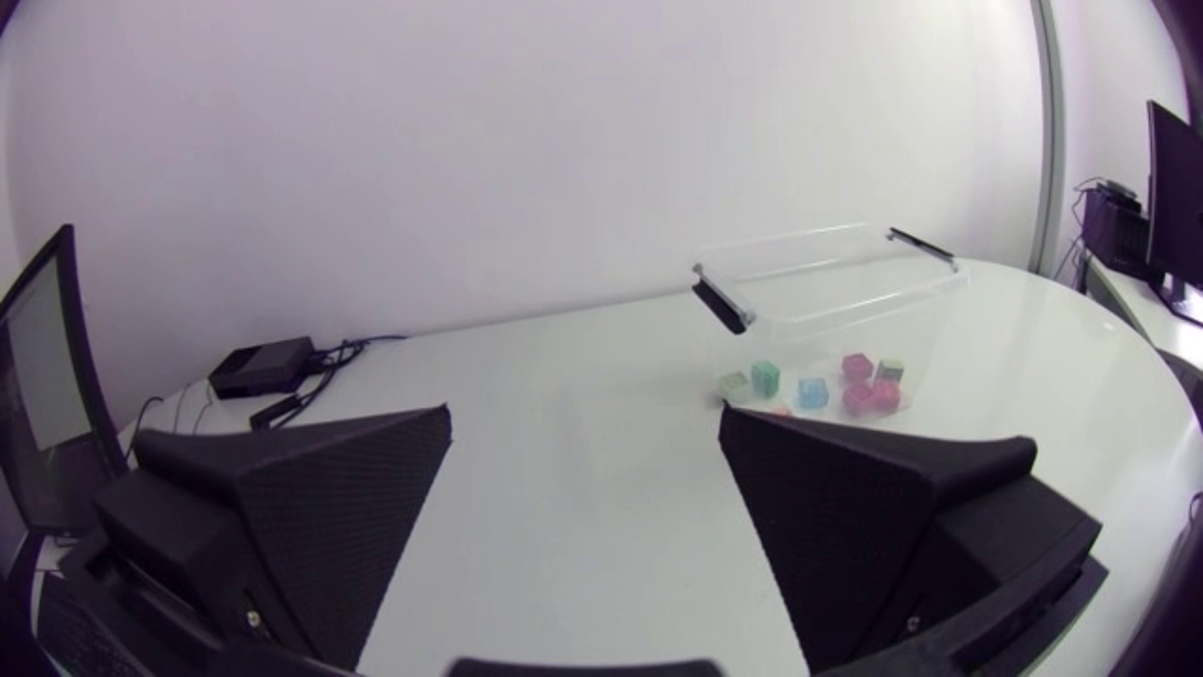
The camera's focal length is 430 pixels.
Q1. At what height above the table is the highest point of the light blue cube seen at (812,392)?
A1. Its top is 10.0 centimetres up.

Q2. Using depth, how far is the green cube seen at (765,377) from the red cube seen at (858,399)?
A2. I'd say 14.0 centimetres.

